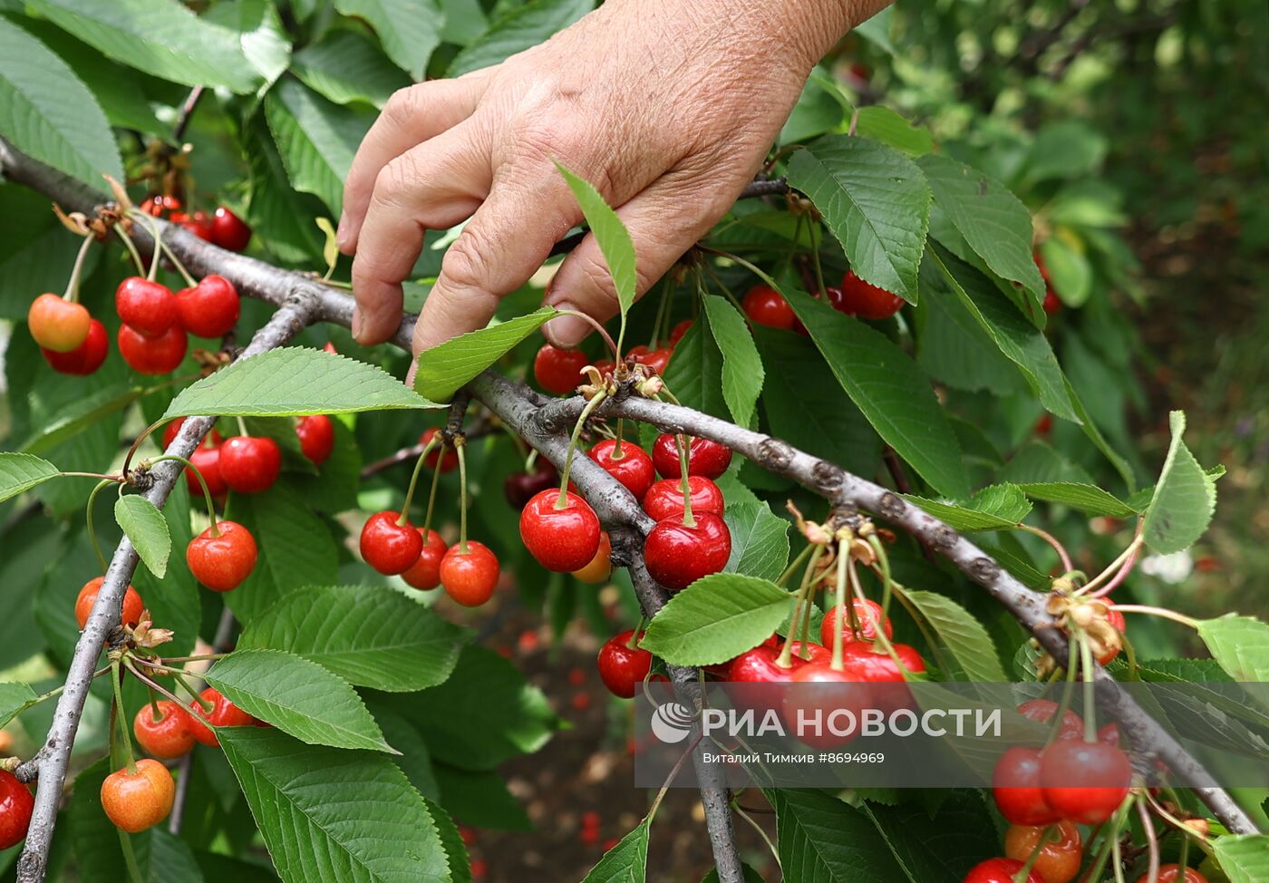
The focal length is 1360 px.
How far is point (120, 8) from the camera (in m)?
0.48
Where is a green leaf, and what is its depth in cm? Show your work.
Location: (295, 387)
Opposite edges: (173, 400), (434, 402)
Apparent size = √((434 − 173)² + (402 − 400)²) = 261 px
Real size ≈ 6.6 cm
Depth = focal length × real size ÷ apparent size = 1360 × 6.6 ÷ 261 = 34.4 cm
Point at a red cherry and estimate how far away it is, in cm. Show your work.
Location: (687, 549)
Opposite edges: (647, 565), (730, 533)
Apparent size = √((730 − 647)² + (565 − 533)²) = 89 px
Real size ≈ 2.1 cm
Depth = focal length × real size ÷ apparent size = 1360 × 2.1 ÷ 89 = 32.1 cm
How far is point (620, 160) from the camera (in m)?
0.40
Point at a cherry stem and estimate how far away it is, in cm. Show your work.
Location: (574, 447)
Opposite edges: (556, 508), (600, 390)
Apparent size = √((600 − 556)² + (508 − 390)²) = 126 px
Real size ≈ 3.1 cm
Depth = focal length × real size ÷ apparent size = 1360 × 3.1 ÷ 126 = 33.5 cm
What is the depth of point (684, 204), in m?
0.40
